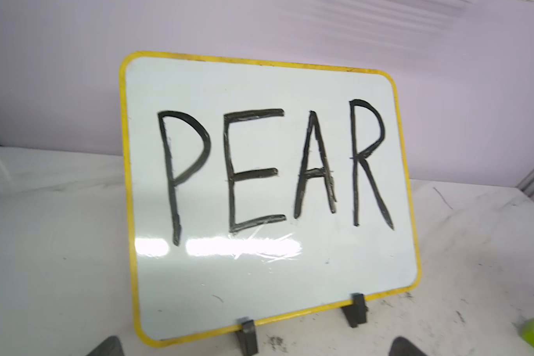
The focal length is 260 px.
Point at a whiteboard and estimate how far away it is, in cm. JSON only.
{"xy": [238, 252], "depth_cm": 28.3}
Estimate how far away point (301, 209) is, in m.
0.309
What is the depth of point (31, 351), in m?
0.246
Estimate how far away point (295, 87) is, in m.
0.324
